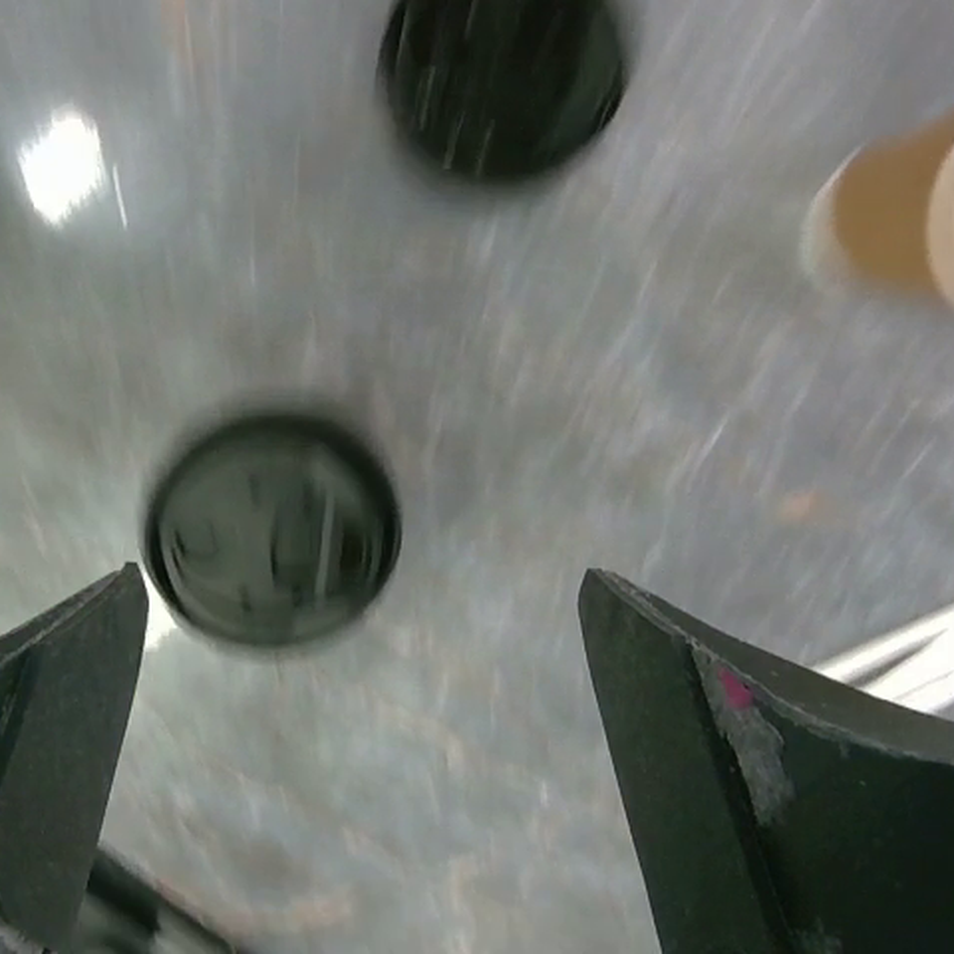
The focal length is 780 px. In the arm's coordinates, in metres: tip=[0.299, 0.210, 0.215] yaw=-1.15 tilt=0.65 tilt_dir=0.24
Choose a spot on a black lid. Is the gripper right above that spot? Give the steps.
Black lid: pixel (271, 521)
Spot straight below the gripper: (319, 474)
Error right in the picture ≈ -0.016 m
Error up in the picture ≈ -0.016 m
Picture right, in the arm's axes = (cos(yaw), sin(yaw)) = (cos(-1.15), sin(-1.15)) = (0.408, -0.913)
Picture up, in the arm's axes = (-sin(yaw), cos(yaw)) = (0.913, 0.408)
Move = error right × picture right + error up × picture up = -0.016 × (0.408, -0.913) + (-0.016) × (0.913, 0.408) = (-0.021, 0.008) m
Target = tip + move = (0.299, 0.210) + (-0.021, 0.008) = (0.278, 0.218) m
Length of the move = √((-0.021)² + 0.008²) = 0.022 m
Lined up (within 0.02 m)? 0.022 ≥ 0.02, so no
